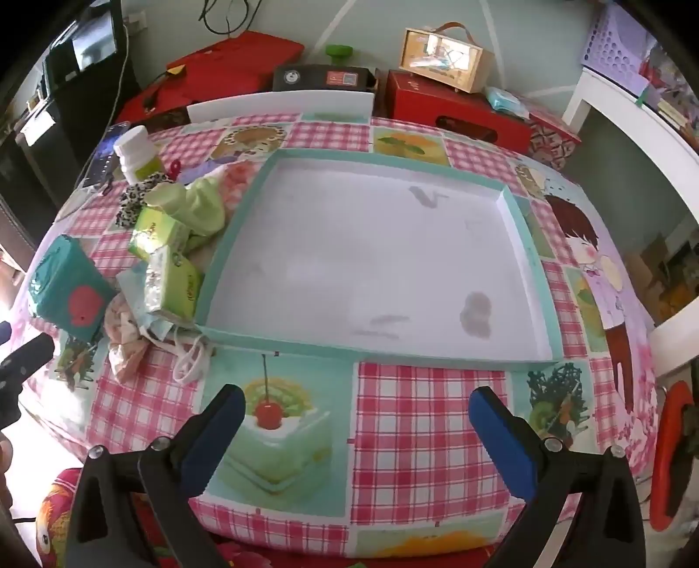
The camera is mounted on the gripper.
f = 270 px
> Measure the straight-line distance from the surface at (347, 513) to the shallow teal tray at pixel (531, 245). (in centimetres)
29.5 cm
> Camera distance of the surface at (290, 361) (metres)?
0.192 m
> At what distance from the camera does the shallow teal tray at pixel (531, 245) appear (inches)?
9.2 in
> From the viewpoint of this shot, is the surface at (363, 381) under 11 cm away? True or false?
false
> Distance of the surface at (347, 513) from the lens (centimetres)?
14.0 cm
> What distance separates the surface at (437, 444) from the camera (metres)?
0.167 m
